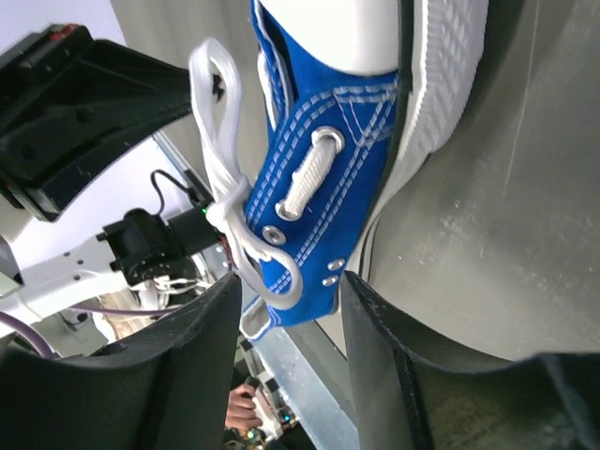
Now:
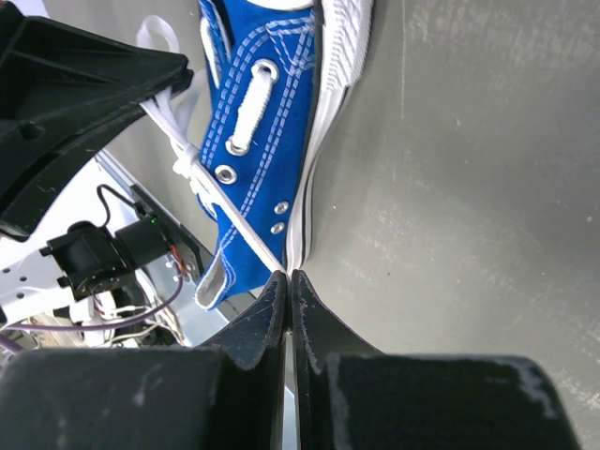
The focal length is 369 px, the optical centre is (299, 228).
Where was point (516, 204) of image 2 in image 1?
out of view
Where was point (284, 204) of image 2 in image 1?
[339, 262]
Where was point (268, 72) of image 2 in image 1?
[332, 141]
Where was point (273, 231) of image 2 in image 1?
[325, 283]
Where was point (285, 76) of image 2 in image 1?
[352, 147]
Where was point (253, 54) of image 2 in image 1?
[314, 120]
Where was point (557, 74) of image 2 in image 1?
out of view
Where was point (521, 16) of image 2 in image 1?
out of view
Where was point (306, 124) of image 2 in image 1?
[374, 190]
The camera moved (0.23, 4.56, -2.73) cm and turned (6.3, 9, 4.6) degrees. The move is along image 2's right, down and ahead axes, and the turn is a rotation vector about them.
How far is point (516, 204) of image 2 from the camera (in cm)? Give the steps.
Match in image 1: out of view, so can't triangulate
Depth by eye: about 13.9 cm
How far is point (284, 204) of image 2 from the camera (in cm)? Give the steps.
Match in image 1: (339, 262)
Lens distortion: small
Corrected for the turn = (339, 262) rotated by (-6.3, -9, -4.6) degrees = (285, 302)
Disparity in y = 302 - 204 = 98 px
Pixels from centre = 302 - 228 = 74 px
Depth = (focal length * move down - pixels from centre * move ahead) / disparity = (369 * 4.56 - 74 * (-2.73)) / 98 = (1682.64 - (-202.02)) / 98 = 1884.66 / 98 = 19.2 cm
